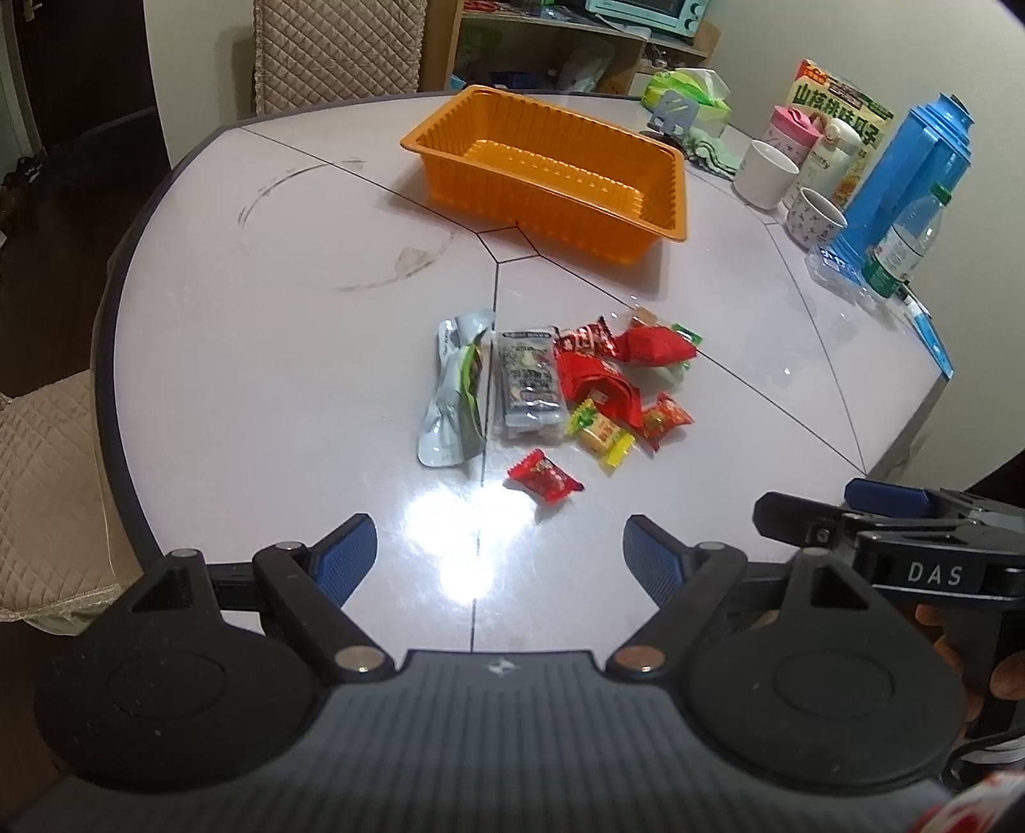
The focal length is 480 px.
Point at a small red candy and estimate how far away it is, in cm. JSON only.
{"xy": [535, 470], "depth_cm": 29.3}
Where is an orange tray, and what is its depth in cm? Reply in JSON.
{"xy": [589, 183], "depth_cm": 52.3}
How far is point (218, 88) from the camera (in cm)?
97.3
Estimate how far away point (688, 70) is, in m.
0.649
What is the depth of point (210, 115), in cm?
102.7
